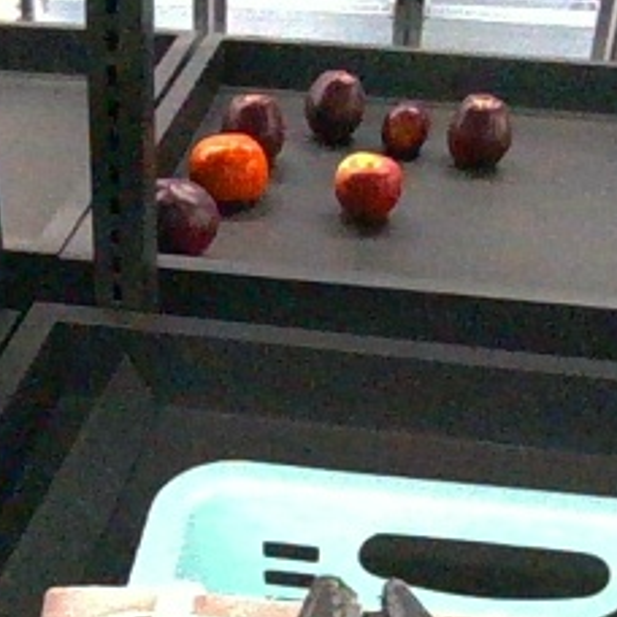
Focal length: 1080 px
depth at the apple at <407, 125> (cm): 133.3
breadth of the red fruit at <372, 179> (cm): 7.3
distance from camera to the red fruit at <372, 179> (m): 1.161
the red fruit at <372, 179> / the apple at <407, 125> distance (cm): 20.8
